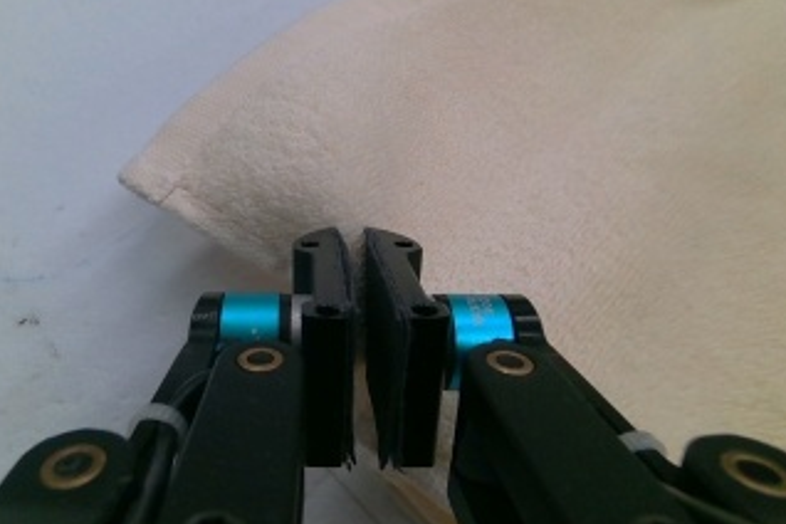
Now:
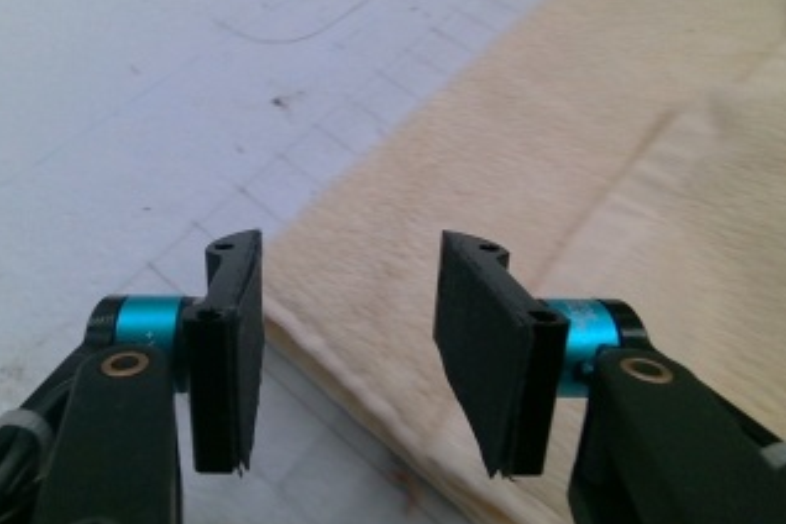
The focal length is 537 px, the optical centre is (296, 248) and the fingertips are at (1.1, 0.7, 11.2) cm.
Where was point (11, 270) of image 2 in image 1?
[90, 390]
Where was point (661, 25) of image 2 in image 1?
out of view
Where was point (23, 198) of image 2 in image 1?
[104, 287]
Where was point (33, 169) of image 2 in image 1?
[116, 246]
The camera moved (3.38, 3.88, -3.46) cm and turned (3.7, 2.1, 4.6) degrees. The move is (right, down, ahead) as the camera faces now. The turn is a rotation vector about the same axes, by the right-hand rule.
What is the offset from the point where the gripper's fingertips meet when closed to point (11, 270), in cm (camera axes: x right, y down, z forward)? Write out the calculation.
Match in image 1: (90, 390)
Lens distortion: small
With the camera's turn undone = (90, 390) rotated by (-3.7, -2.1, -4.6) degrees = (77, 448)
Disparity in y = 448 - 270 = 178 px
Pixels from centre = 448 - 248 = 200 px
Depth = (focal length × move down - pixels from centre × move ahead) / disparity = (537 × 3.88 - 200 × (-3.46)) / 178 = (2083.56 - (-692)) / 178 = 2775.56 / 178 = 15.6 cm
Right of the camera = (x - centre x) × depth / focal length = (11 - 296) × 15.6 / 537 = -8.3 cm
Down from the camera = (y - centre y) × depth / focal length = (270 - 248) × 15.6 / 537 = 0.6 cm
From the fingertips = (right, down, depth) - fingertips = (-8.3, 0.6, 15.6) - (1.1, 0.7, 11.2) = (-9.4, -0.1, 4.4) cm
Would closing now pinch that exact spot? no
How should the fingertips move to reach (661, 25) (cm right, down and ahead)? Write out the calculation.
Match in image 1: out of view, so can't triangulate
Estimated depth ≈ 23.6 cm
Right of the camera ≈ 16.2 cm
Down from the camera ≈ -9.9 cm
From the fingertips = (right, down, depth) - fingertips = (16.2, -9.9, 23.6) - (1.1, 0.7, 11.2) = (15.1, -10.6, 12.4) cm
Would closing now pinch that exact spot? no
